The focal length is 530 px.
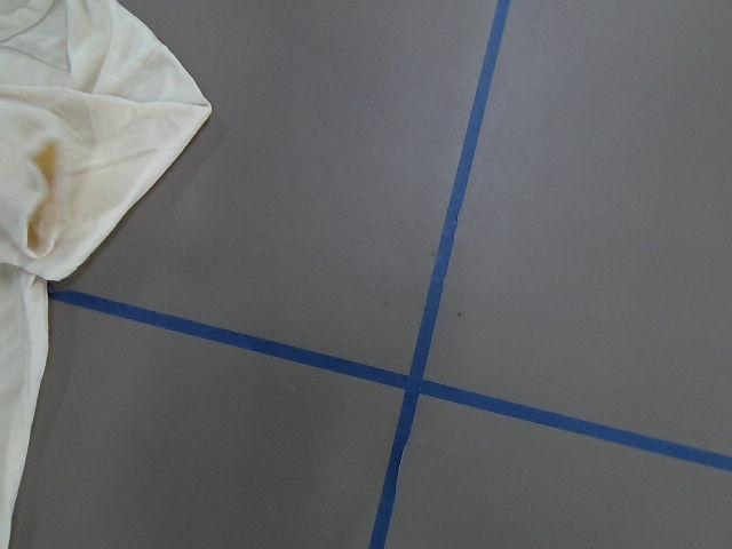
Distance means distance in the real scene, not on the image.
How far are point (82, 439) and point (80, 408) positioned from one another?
0.067ft

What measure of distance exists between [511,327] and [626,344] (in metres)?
0.09

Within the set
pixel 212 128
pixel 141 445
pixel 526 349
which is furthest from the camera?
pixel 212 128

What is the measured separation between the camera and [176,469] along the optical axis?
0.35m

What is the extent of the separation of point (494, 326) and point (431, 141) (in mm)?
151

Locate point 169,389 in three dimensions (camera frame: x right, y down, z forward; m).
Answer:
(-0.136, 0.080, 0.364)

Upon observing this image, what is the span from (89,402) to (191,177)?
174mm

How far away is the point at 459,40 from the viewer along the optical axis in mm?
436

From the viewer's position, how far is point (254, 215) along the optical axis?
0.40 meters

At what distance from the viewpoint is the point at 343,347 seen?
37.7cm

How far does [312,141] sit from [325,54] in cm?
7.7

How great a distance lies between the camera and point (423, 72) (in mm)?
428

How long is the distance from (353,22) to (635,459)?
39.6cm

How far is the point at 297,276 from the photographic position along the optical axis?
38.6 centimetres

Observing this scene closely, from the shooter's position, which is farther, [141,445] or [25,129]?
[25,129]

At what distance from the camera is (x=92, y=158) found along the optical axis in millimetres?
399

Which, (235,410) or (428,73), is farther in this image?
(428,73)

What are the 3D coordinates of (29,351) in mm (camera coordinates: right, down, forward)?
(-228, 53, 355)

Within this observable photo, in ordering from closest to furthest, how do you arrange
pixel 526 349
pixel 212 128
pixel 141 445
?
pixel 141 445
pixel 526 349
pixel 212 128

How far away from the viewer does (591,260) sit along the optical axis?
400 millimetres

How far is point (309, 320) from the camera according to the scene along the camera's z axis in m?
0.38

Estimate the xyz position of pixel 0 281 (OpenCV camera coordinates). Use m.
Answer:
(-0.260, 0.006, 0.374)
